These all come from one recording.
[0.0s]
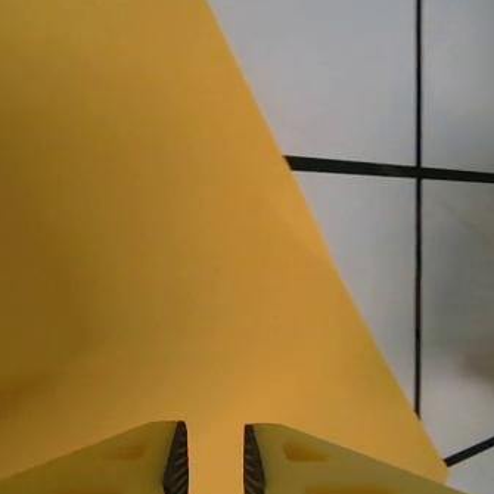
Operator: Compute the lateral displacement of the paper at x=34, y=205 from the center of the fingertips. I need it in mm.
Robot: 35 to the left
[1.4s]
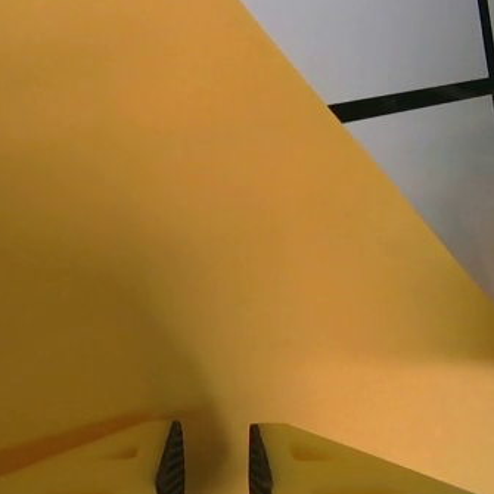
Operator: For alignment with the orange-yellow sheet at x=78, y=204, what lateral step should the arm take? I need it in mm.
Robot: 21 to the left
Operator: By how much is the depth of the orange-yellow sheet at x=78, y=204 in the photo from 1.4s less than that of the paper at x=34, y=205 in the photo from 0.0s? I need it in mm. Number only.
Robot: 23
